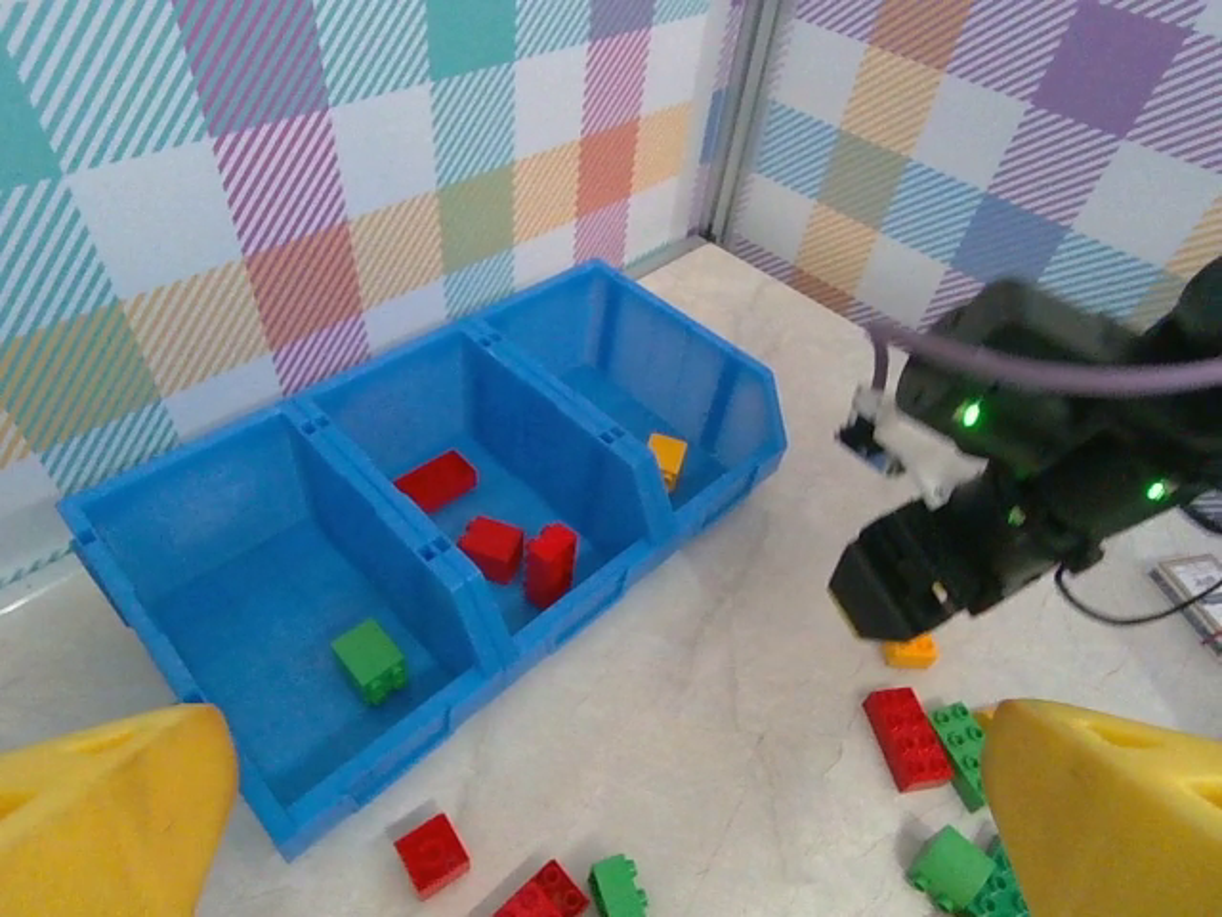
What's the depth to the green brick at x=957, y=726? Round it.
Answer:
The estimated depth of the green brick at x=957, y=726 from the camera is 20in.
